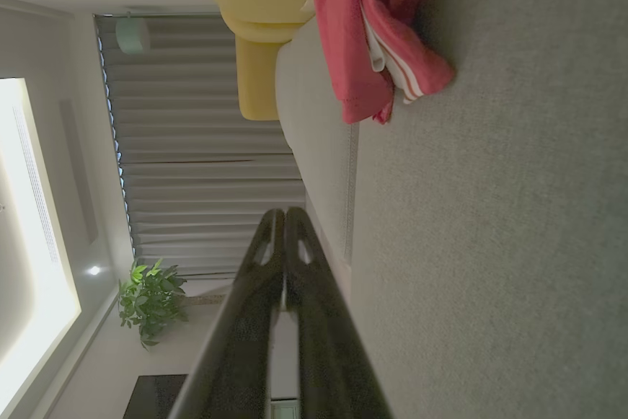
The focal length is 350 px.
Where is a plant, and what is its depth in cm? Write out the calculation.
Pixel: (151, 294)
Endpoints: (131, 273), (170, 323)
Apparent span = sqrt((170 - 131)^2 + (323 - 273)^2) = 63 px
Real span: about 66.1 cm
Depth = focal length * real span / apparent span = 350 * 66.1 / 63 = 367.2 cm
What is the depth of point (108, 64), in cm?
358.1
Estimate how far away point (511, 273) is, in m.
0.16
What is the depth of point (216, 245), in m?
4.33
